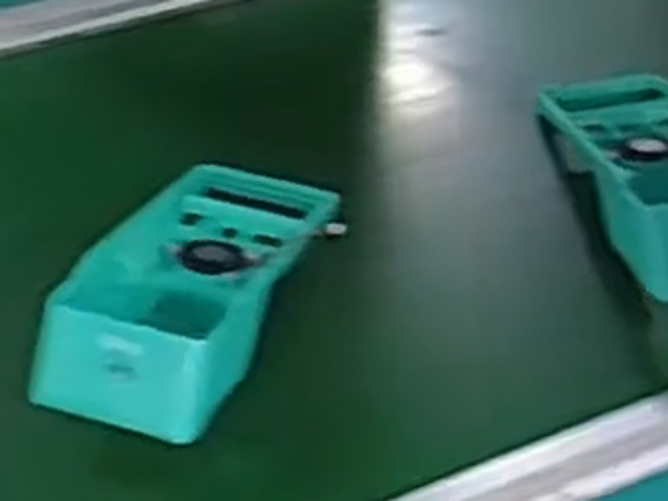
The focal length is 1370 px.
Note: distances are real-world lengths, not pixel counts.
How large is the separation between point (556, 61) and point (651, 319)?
1.443 feet

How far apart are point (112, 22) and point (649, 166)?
1.187ft

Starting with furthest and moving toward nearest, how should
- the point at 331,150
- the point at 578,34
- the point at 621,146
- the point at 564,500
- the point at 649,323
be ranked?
the point at 578,34 > the point at 331,150 > the point at 621,146 > the point at 649,323 > the point at 564,500

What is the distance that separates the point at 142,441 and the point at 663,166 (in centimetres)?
31.8

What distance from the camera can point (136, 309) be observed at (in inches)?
26.11

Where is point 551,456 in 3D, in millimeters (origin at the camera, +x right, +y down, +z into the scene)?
(98, 93, 621)

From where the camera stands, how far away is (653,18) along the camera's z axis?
3.351ft

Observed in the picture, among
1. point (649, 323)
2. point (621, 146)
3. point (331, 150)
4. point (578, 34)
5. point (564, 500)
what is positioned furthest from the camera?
point (578, 34)

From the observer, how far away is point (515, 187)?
1.095 metres

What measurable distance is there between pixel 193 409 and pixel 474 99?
55.8cm

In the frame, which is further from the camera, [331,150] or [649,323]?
[331,150]

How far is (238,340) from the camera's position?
626 mm

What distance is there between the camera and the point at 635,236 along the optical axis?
0.675 metres

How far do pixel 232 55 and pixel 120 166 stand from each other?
4.28 inches

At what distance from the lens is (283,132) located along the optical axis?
2.977 feet

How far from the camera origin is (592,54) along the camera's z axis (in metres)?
1.056

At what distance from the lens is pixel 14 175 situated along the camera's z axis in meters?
0.955

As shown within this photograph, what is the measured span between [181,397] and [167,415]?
10 millimetres

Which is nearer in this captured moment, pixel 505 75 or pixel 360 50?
pixel 360 50

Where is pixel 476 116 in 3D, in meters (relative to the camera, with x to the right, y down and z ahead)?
(0.115, -0.108, 1.100)

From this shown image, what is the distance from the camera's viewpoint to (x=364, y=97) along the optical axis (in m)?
0.920

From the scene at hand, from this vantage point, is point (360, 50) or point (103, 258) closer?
point (103, 258)

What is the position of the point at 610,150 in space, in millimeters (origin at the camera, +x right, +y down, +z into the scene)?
(153, -55, 753)
